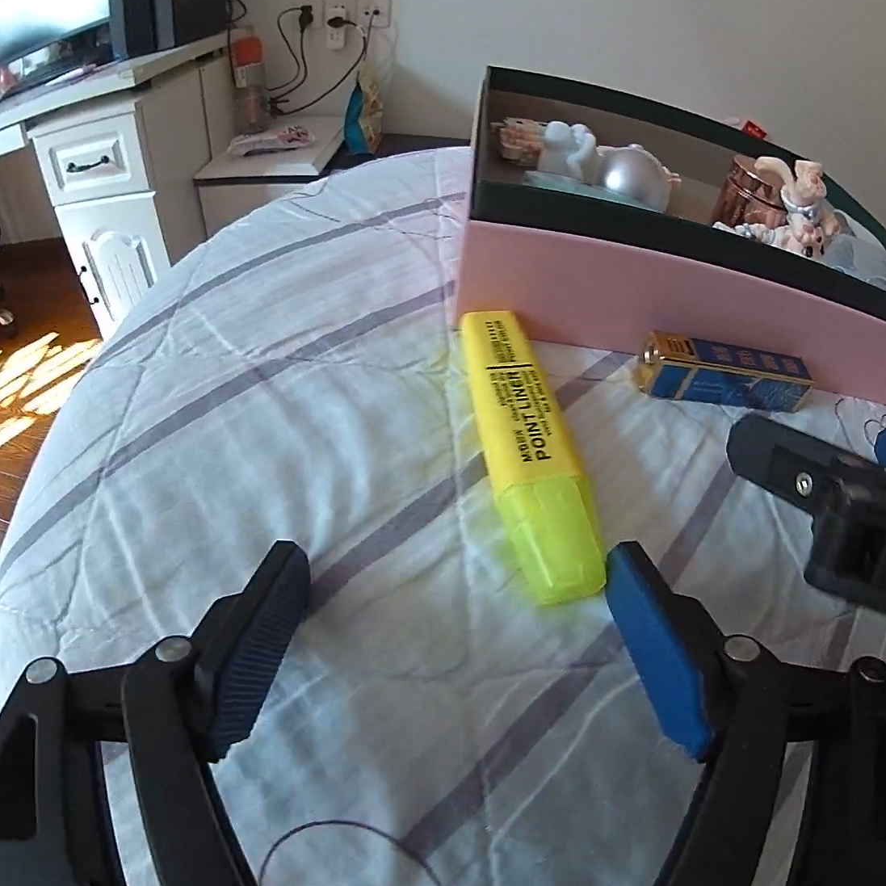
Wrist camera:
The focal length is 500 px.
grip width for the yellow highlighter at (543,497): 1 inch
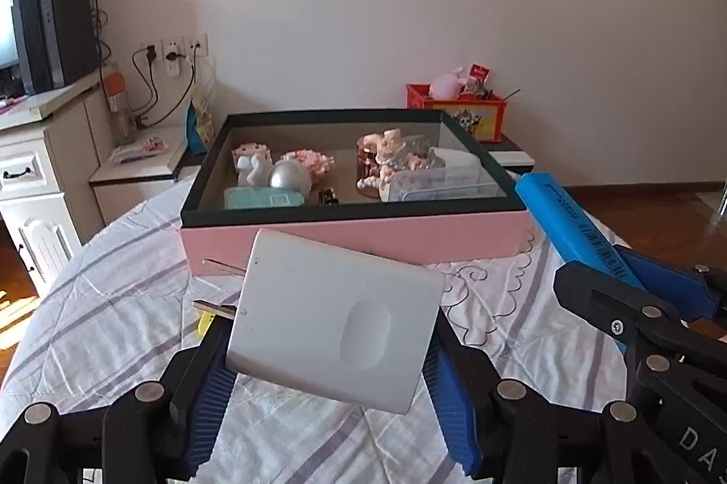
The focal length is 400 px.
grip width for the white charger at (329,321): 2 inches
